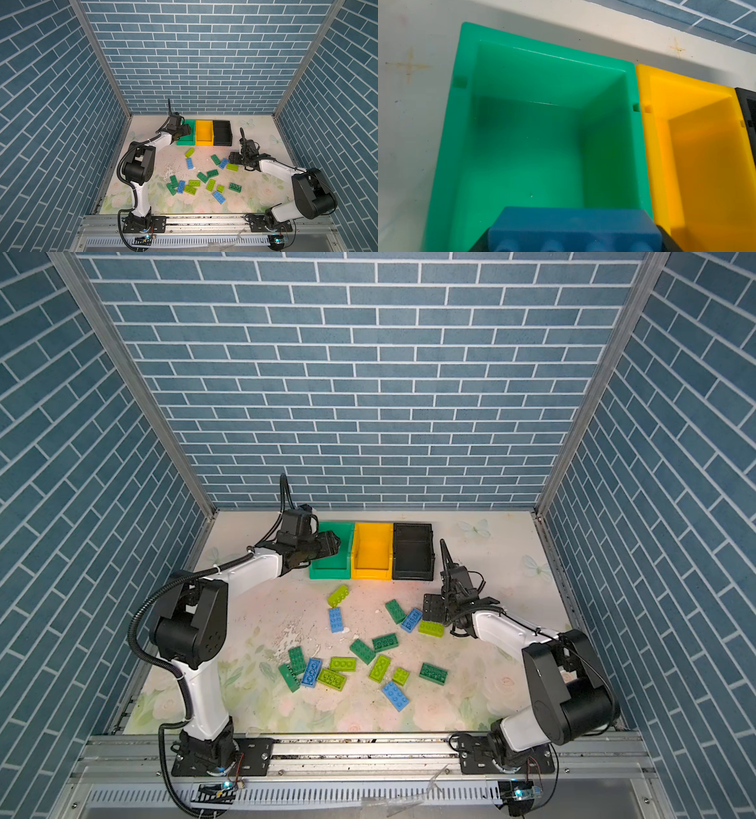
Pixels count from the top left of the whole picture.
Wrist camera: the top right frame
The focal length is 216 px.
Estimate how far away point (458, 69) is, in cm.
11.3
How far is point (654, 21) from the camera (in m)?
0.34
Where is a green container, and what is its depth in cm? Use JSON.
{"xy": [545, 52], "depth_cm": 13.6}
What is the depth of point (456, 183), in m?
0.10
